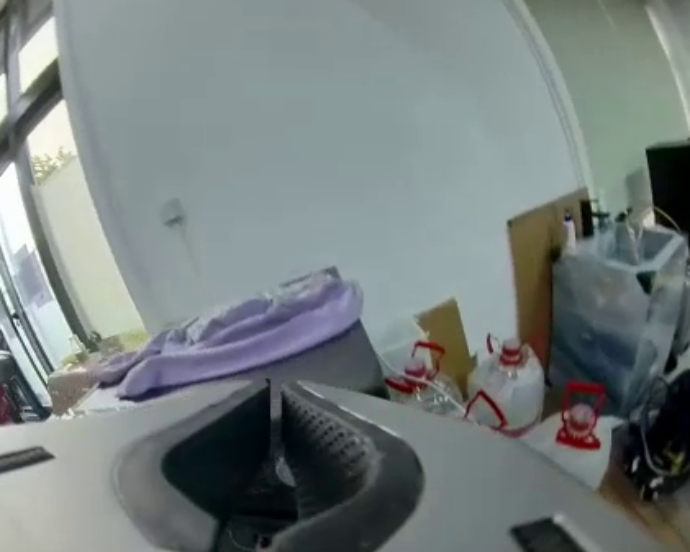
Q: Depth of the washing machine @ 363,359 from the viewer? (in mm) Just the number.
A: 287
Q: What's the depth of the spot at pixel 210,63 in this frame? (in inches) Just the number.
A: 26.1
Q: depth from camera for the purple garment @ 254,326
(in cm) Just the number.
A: 34.9
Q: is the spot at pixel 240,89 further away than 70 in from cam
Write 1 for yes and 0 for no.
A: 0
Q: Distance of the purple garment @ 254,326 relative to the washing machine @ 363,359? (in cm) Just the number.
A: 16.8
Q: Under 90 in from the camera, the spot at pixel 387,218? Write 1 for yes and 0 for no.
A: 1
